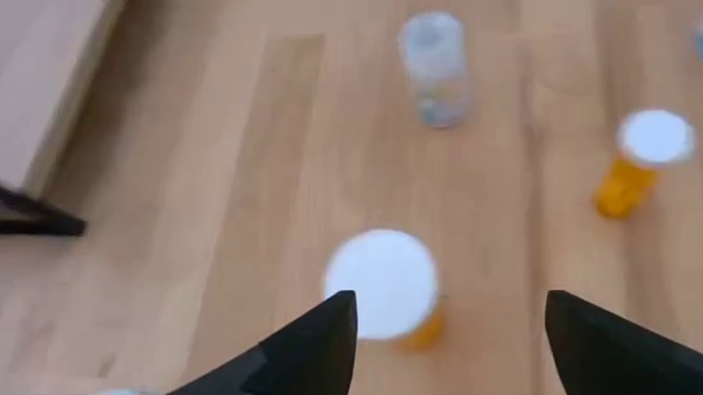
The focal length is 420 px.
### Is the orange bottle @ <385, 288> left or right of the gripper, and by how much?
Measured left/right from the fingertips, the orange bottle @ <385, 288> sits 20 mm to the left.

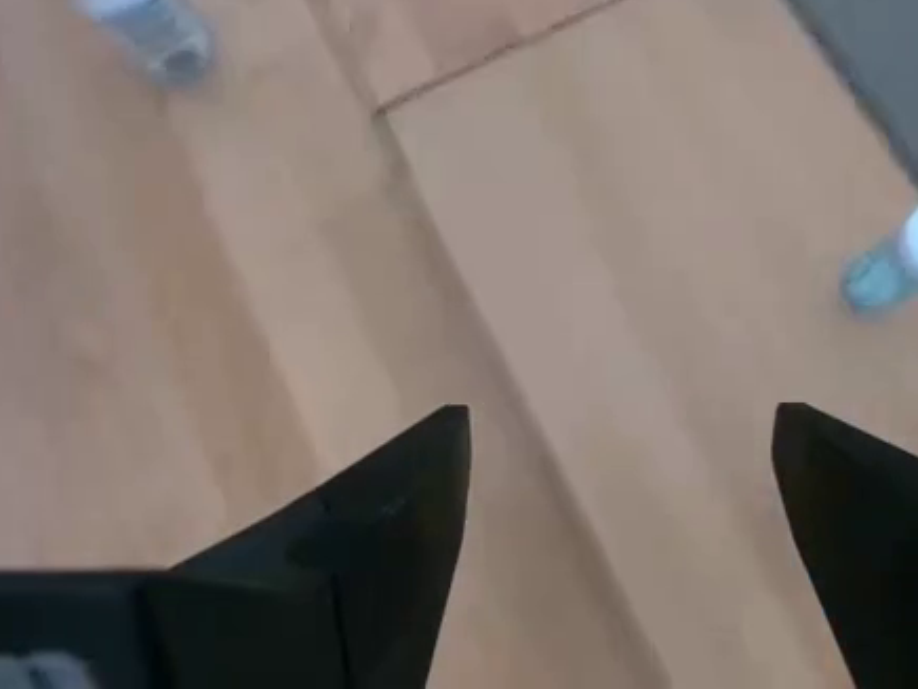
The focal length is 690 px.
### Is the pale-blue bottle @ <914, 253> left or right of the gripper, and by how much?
Measured left/right from the fingertips, the pale-blue bottle @ <914, 253> sits 107 mm to the right.

